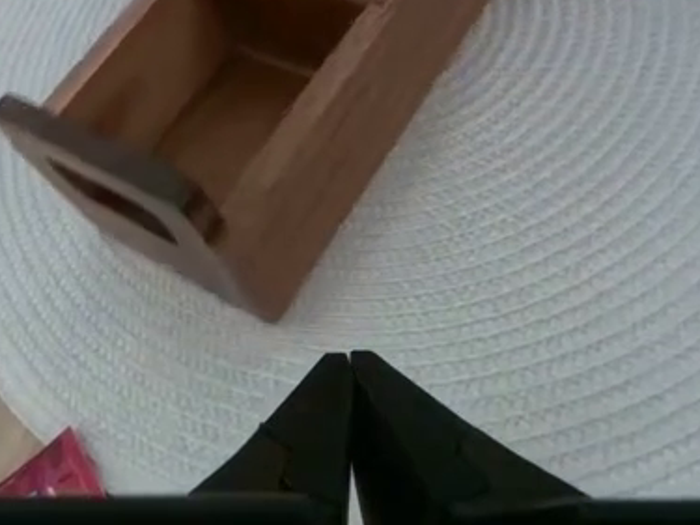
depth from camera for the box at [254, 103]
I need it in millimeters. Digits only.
215
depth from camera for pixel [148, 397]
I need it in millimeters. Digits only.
183
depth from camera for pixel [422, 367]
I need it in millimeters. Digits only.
178
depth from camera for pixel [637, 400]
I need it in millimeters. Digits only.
167
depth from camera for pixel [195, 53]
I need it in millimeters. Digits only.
207
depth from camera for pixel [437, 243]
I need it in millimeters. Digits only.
195
